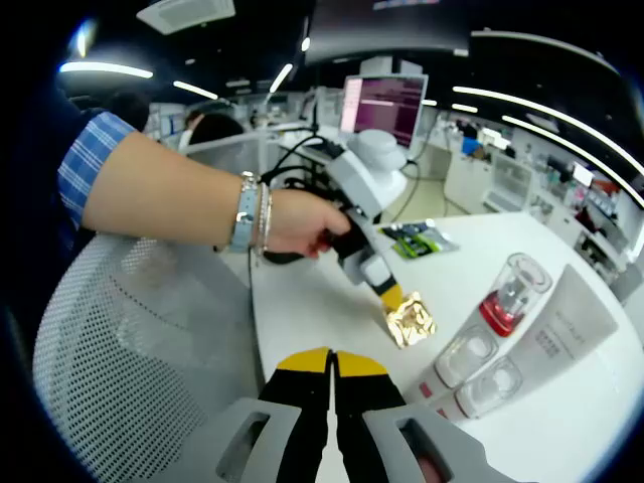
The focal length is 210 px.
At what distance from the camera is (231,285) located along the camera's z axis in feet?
0.881

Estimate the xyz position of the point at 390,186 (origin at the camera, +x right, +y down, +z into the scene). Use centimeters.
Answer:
(5.3, -6.1, 19.1)

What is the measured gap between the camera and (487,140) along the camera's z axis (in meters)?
2.970

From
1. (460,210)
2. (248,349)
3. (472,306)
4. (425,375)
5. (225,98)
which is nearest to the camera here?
(425,375)

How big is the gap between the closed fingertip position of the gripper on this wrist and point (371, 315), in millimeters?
152

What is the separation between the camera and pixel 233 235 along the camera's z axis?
168mm

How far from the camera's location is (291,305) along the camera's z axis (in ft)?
0.916

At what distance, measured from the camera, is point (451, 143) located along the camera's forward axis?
2.445 meters

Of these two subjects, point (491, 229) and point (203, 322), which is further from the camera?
point (491, 229)

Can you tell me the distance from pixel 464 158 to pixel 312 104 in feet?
7.096

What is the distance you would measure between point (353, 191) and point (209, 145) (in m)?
0.921

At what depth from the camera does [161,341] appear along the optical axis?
13.1 cm

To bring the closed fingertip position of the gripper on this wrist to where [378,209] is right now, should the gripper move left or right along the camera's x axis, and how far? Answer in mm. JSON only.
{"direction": "right", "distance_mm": 28}

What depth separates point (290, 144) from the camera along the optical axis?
0.588 metres

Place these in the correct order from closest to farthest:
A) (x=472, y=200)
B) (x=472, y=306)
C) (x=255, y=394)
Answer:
(x=255, y=394) → (x=472, y=306) → (x=472, y=200)

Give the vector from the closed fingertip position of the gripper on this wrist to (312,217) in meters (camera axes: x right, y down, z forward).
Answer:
(-0.032, -0.085, 0.059)

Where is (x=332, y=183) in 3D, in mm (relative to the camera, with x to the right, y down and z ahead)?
(-3, -63, 192)

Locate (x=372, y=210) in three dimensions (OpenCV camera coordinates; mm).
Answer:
(34, -37, 189)

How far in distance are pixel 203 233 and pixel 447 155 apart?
11.954 feet

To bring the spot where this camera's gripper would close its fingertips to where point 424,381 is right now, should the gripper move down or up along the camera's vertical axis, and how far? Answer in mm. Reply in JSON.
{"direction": "down", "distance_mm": 54}

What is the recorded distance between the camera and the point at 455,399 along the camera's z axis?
0.354ft

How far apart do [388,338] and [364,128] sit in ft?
2.080

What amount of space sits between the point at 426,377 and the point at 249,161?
1135 millimetres

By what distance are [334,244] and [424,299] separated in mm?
180

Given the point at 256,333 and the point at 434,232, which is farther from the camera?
the point at 434,232

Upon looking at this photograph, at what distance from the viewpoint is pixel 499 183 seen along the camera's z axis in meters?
1.452

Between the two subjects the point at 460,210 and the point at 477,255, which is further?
the point at 460,210
